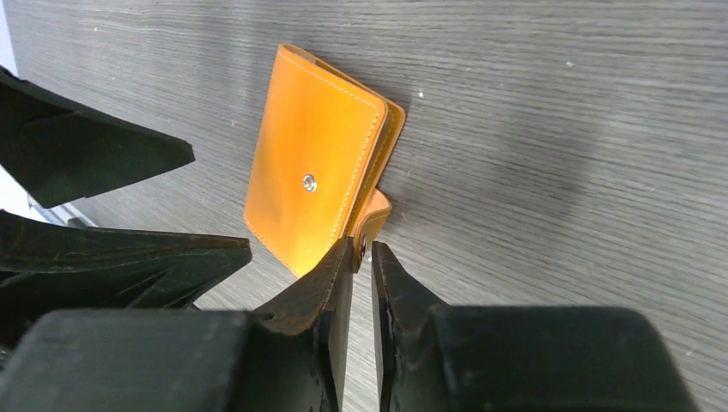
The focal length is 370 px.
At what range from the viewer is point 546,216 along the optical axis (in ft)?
0.453

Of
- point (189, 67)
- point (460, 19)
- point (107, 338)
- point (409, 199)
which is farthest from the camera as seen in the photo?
point (189, 67)

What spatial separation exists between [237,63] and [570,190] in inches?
7.62

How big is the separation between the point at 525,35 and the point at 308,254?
0.134 m

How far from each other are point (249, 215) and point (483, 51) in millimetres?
152

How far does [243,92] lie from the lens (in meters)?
0.225

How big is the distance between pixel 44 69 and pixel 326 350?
0.540 m

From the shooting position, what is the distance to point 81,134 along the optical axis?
0.574ft

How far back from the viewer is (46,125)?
0.543ft

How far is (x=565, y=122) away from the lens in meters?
0.127

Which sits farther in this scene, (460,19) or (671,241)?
(460,19)

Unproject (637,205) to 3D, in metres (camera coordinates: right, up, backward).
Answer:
(0.089, 0.001, -0.121)

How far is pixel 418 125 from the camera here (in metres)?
0.161

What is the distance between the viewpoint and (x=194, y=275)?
15.6 centimetres

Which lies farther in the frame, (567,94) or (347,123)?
(347,123)

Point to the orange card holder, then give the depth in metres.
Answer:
(313, 184), 0.178 metres

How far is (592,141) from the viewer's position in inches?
4.88

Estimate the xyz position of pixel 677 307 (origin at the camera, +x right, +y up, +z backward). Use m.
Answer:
(0.102, -0.033, -0.120)
